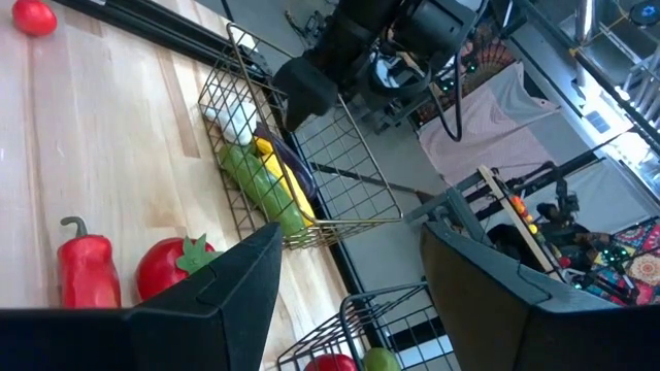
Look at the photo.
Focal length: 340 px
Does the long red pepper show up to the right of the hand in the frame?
No.

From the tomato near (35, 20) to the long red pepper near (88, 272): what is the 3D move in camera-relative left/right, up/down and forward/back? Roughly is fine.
12 cm to the right / 22 cm down / 9 cm back.

